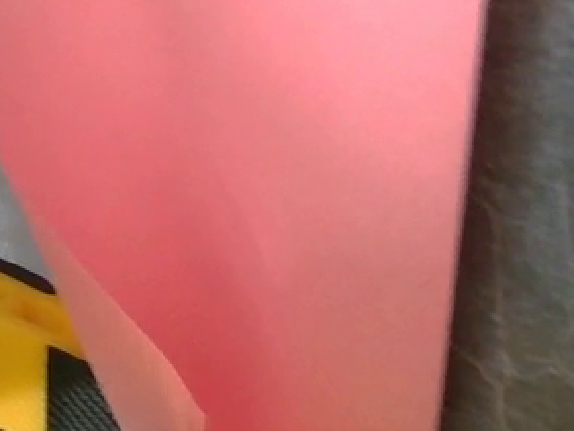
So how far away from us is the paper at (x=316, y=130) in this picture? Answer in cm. 8.6 cm
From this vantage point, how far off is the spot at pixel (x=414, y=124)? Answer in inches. 3.1 in
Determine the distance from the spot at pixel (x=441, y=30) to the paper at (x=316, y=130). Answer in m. 0.018 m
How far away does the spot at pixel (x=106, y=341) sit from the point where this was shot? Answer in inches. 4.7 in
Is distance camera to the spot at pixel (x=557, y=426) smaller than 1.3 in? No
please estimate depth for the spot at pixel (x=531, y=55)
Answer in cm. 7.1 cm
